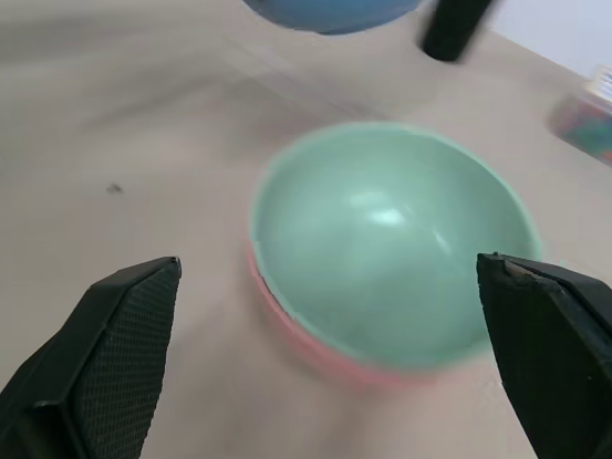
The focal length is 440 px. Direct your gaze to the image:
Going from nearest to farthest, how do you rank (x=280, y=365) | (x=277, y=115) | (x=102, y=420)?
(x=102, y=420)
(x=280, y=365)
(x=277, y=115)

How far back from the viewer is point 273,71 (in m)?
0.43

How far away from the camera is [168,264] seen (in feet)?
0.31

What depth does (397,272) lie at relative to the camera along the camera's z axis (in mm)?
256

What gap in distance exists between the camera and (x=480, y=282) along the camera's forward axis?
0.333ft

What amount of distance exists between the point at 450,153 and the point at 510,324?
183 mm

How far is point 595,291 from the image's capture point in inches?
2.86

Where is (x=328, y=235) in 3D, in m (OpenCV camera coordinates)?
(0.013, 0.003, 0.256)

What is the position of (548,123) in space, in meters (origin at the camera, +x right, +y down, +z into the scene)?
(0.276, -0.121, 0.504)

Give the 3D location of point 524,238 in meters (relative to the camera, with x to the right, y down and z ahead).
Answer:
(0.109, 0.004, 0.222)

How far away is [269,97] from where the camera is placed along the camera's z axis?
39.5 cm

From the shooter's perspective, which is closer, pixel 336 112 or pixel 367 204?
pixel 367 204

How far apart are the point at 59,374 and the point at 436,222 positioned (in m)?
0.23

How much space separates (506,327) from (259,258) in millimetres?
121

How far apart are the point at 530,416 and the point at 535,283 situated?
24 mm

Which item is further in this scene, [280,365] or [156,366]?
[280,365]

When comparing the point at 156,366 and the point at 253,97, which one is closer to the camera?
the point at 156,366

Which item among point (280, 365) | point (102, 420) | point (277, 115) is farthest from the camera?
point (277, 115)

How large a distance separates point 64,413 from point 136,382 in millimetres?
20

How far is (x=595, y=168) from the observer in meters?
0.46

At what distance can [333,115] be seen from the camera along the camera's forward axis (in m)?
0.40

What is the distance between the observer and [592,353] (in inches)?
2.50

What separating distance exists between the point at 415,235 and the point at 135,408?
0.704ft
